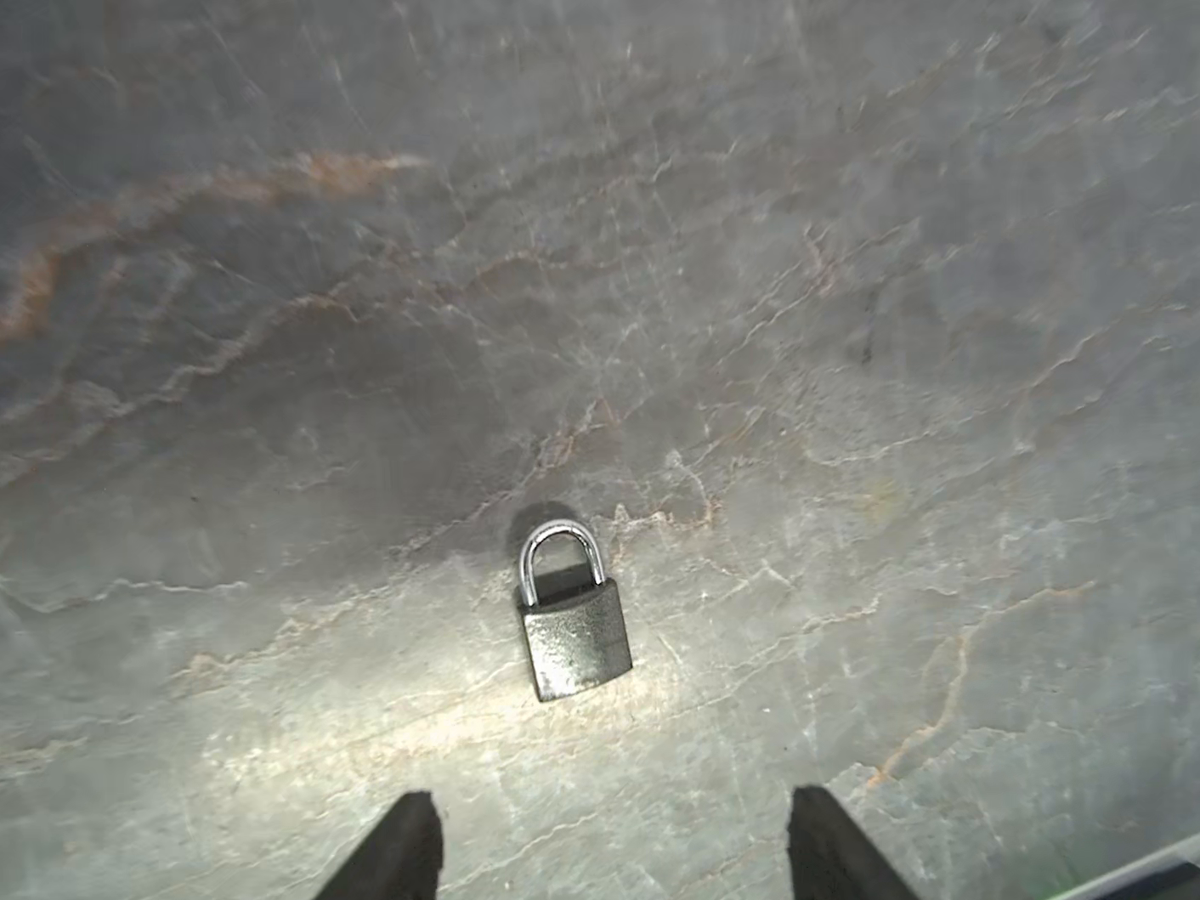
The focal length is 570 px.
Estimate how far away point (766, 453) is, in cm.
20.3
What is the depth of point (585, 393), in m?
0.182
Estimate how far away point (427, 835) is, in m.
0.091
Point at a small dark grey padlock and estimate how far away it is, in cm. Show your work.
Position in the image: (573, 626)
Endpoints: (522, 616), (618, 597)
Span in pixels = sqrt((618 - 522)**2 + (616 - 597)**2) = 98 px
Real span ~ 3.0 cm
Distance from the camera = focal length * real span / span in pixels = 570 * 3.0 / 98 = 17.4 cm
